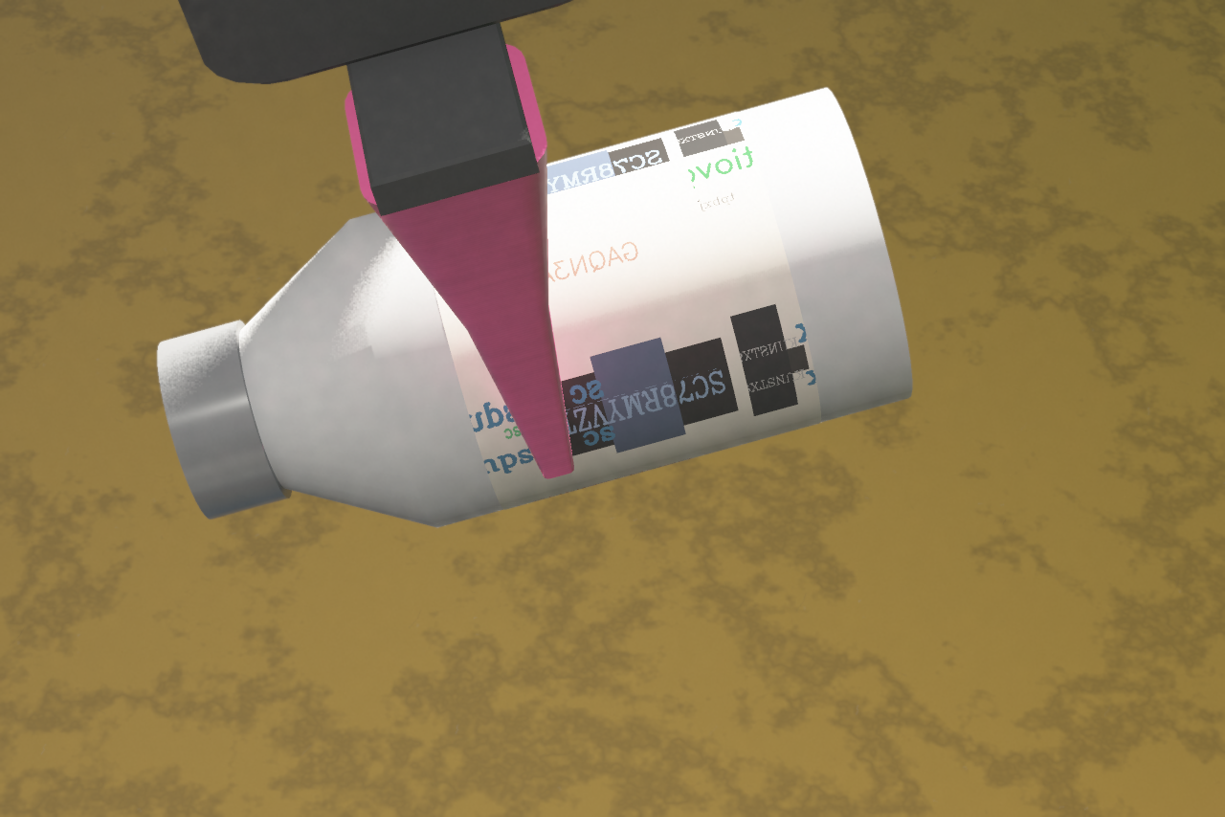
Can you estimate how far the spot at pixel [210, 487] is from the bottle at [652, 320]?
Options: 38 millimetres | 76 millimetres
76 millimetres
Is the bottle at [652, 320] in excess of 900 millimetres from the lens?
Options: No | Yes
No
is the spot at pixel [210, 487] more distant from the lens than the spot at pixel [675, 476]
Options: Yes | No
No
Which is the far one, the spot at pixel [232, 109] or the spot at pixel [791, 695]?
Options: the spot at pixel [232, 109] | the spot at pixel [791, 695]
the spot at pixel [232, 109]
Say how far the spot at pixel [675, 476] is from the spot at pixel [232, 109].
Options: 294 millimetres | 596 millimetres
596 millimetres
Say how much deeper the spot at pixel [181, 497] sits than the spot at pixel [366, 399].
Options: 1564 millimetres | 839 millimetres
1564 millimetres
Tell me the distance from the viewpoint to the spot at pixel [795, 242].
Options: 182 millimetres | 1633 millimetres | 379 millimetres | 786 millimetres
379 millimetres
